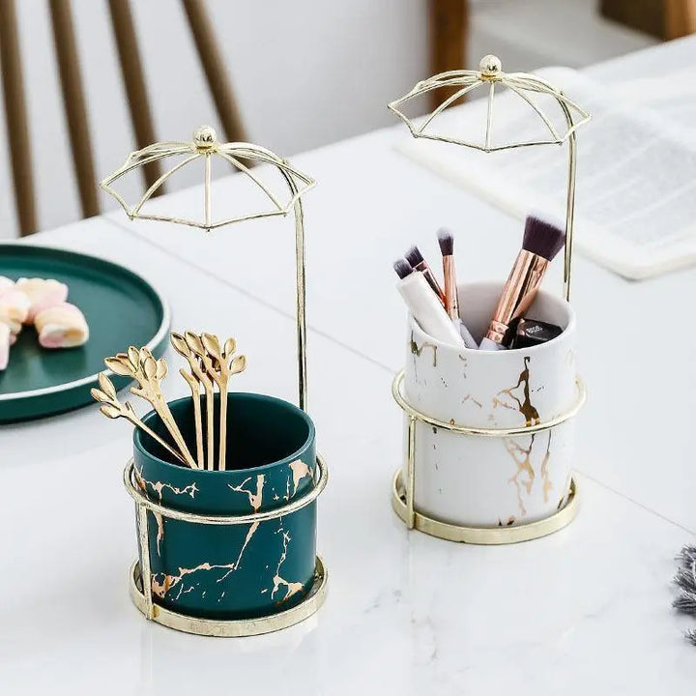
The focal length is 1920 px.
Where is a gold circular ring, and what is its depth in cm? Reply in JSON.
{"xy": [226, 519], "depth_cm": 85.6}
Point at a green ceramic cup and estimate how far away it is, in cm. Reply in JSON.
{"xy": [234, 491], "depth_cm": 85.6}
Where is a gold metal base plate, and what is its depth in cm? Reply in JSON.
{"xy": [234, 623], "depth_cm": 88.4}
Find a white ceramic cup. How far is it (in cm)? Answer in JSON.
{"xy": [492, 405], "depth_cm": 91.7}
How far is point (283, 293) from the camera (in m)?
1.24
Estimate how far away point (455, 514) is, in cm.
95.4
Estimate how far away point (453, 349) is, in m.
0.91
